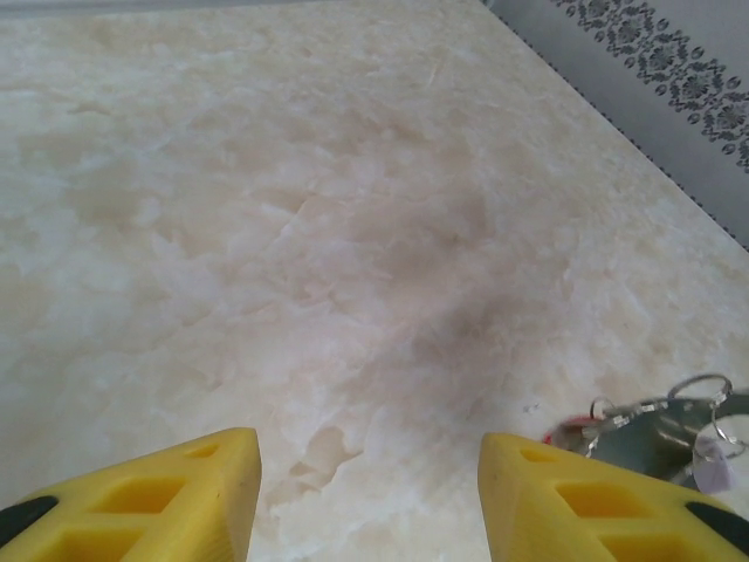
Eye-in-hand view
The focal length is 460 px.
The planar move that aligns the end effector with the pale purple tag is 13.2 centimeters right and 6.5 centimeters down.
Moving straight along its axis, the tool tip reaches the level of the pale purple tag after 6.3 centimeters.
